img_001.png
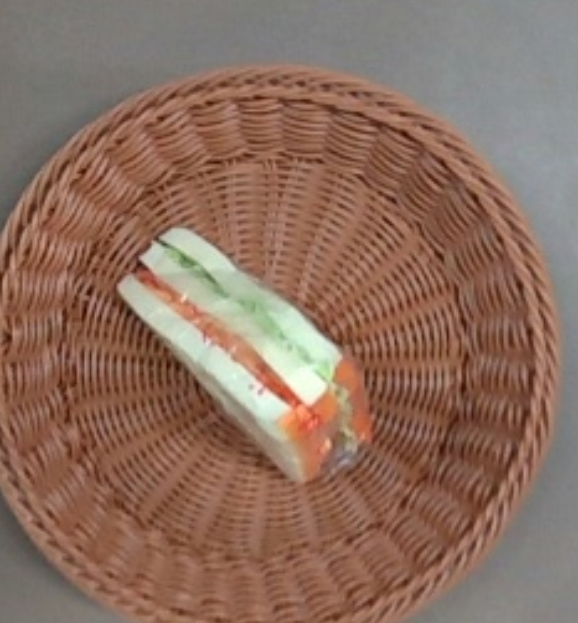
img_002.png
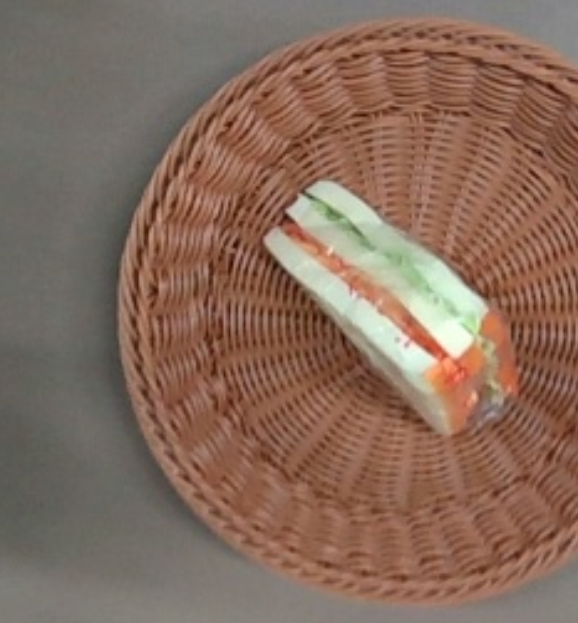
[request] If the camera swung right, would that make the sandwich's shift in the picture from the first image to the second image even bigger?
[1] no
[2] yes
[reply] 1
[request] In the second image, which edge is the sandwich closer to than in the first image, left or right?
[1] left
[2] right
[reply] 2
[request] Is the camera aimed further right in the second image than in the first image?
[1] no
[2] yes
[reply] 1
